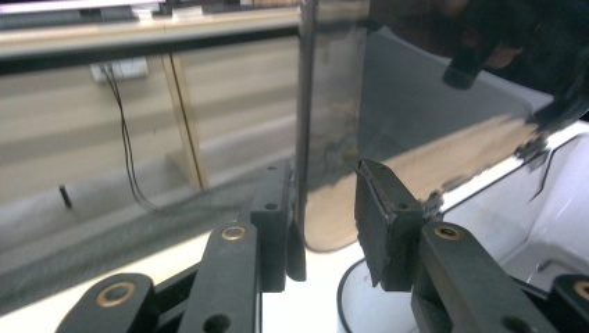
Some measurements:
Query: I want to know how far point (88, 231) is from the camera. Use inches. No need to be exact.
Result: 49 inches.
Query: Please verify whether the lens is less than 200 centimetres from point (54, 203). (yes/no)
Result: Yes.
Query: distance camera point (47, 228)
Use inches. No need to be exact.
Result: 50 inches.
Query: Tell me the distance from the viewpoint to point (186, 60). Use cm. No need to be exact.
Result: 116 centimetres.
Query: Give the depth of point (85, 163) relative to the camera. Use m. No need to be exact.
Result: 1.09 metres.
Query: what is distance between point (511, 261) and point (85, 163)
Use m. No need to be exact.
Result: 1.27 metres.
